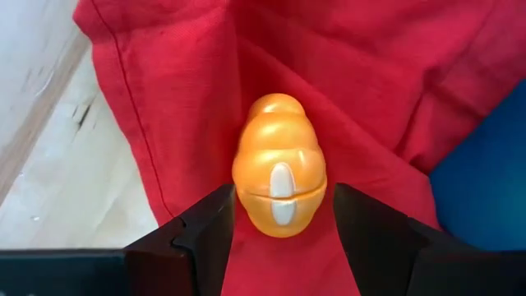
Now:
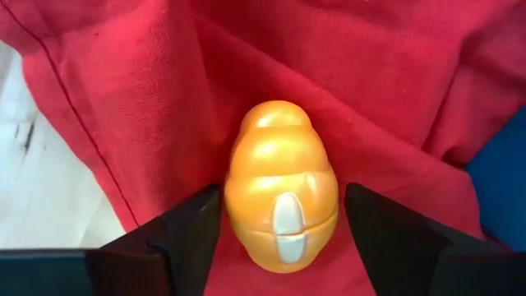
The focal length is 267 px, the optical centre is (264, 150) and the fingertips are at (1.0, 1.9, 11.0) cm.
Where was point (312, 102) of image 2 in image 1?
[313, 104]
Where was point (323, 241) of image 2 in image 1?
[310, 211]
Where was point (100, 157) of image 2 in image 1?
[142, 132]
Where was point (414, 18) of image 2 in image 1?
[391, 51]
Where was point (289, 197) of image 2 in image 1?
[283, 167]
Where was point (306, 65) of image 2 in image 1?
[310, 75]
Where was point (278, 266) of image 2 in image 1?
[272, 229]
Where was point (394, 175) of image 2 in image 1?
[371, 169]
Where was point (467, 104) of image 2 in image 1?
[430, 122]
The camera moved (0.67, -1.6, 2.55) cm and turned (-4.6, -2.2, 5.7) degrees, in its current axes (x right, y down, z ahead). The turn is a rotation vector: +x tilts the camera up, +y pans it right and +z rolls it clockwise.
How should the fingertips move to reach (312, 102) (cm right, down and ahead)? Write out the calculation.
In image 1: (313, 104)
Lens distortion: small
Without the rotation = (313, 104) rotated by (4.6, 2.2, -5.7) degrees = (319, 76)
Disparity in y = 76 − 102 = -26 px
Pixels from centre = 76 − 150 = -74 px
Depth = (focal length × move down − pixels from centre × move ahead) ÷ disparity = (267 × (-1.6) − (-74) × 2.55) ÷ (-26) = (-427.2 − (-188.7)) ÷ (-26) = -238.5 ÷ (-26) = 9.2 cm
Right of the camera = (x − centre x) × depth ÷ focal length = (312 − 264) × 9.2 ÷ 267 = 1.7 cm
Down from the camera = (y − centre y) × depth ÷ focal length = (102 − 150) × 9.2 ÷ 267 = -1.7 cm
Offset = (right, down, depth) − fingertips = (1.7, -1.7, 9.2) − (1.0, 1.9, 11.0) = (0.7, -3.6, -1.8) cm
Between the fingers? no
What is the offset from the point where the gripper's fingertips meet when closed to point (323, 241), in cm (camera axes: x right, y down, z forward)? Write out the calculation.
In image 1: (310, 211)
Lens distortion: small
Without the rotation = (310, 211) rotated by (4.6, 2.2, -5.7) degrees = (325, 184)
Disparity in y = 184 − 241 = -57 px
Pixels from centre = 184 − 150 = 34 px
Depth = (focal length × move down − pixels from centre × move ahead) ÷ disparity = (267 × (-1.6) − 34 × 2.55) ÷ (-57) = (-427.2 − 86.7) ÷ (-57) = -513.9 ÷ (-57) = 9.0 cm
Right of the camera = (x − centre x) × depth ÷ focal length = (323 − 264) × 9.0 ÷ 267 = 2.0 cm
Down from the camera = (y − centre y) × depth ÷ focal length = (241 − 150) × 9.0 ÷ 267 = 3.1 cm
Offset = (right, down, depth) − fingertips = (2.0, 3.1, 9.0) − (1.0, 1.9, 11.0) = (1.0, 1.2, -2.0) cm
Between the fingers? yes
